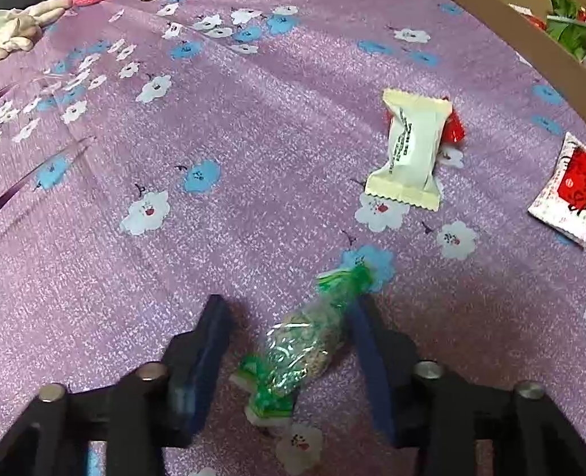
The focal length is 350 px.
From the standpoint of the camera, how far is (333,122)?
0.576 feet

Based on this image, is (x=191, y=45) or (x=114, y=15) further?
(x=114, y=15)

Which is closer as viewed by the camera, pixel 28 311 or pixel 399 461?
pixel 399 461

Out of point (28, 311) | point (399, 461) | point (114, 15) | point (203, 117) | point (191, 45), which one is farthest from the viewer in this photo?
point (114, 15)

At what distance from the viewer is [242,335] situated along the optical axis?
0.128m

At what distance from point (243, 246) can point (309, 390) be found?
2.54 inches

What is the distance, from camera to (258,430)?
11.0 cm

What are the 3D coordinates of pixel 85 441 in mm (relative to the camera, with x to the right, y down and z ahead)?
(-50, 51, 64)

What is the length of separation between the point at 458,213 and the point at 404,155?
0.122ft

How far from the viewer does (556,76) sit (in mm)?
184

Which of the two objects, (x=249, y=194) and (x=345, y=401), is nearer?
(x=345, y=401)

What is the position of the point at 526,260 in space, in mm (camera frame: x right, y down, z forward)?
(106, 12, 133)

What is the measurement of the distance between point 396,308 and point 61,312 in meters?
0.146

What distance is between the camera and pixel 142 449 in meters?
0.054

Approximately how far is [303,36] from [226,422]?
0.235 m

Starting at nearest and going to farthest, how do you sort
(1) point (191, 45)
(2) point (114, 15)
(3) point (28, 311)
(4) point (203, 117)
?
1. (3) point (28, 311)
2. (4) point (203, 117)
3. (1) point (191, 45)
4. (2) point (114, 15)

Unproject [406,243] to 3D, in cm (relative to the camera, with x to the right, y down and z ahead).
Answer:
(4.8, 0.3, 14.3)

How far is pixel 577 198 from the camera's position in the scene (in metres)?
0.132

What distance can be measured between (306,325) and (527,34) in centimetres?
26.8

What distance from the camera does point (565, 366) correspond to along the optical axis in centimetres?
10.7

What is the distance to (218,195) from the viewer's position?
0.160 meters

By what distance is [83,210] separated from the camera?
0.160 metres

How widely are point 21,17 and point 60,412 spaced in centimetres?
48.7
